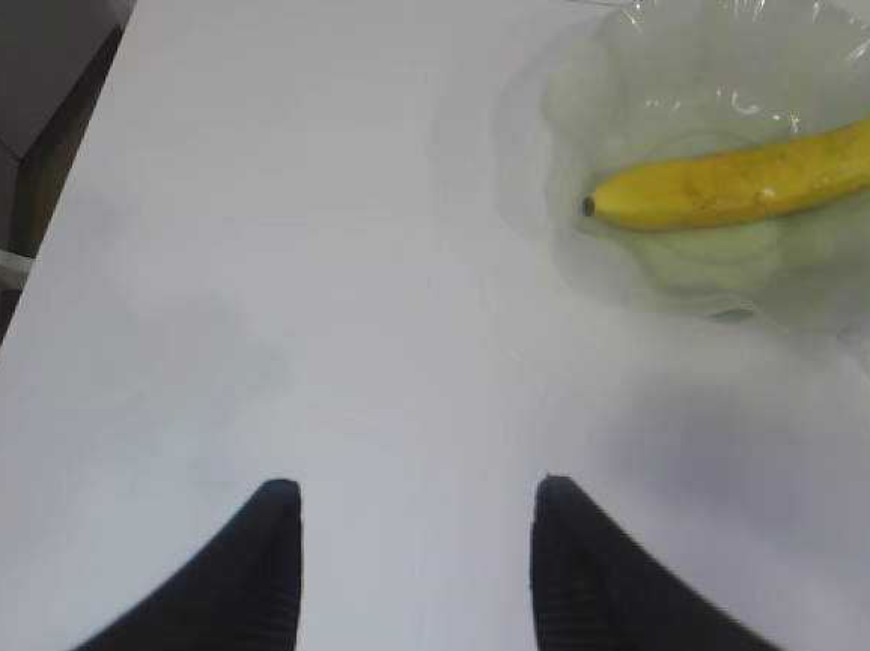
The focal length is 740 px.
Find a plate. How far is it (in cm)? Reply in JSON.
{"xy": [644, 90], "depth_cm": 44.7}
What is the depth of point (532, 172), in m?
0.452
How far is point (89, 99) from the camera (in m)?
1.391
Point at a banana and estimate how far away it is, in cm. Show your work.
Position in the image: (742, 179)
Opposite edges: (736, 151), (751, 220)
Apparent size = √((751 − 736)² + (220 − 151)²) = 71 px
Real size ≈ 3.9 cm
Distance = focal length × real size ÷ apparent size = 740 × 3.9 ÷ 71 = 40.6 cm
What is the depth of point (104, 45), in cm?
139.2
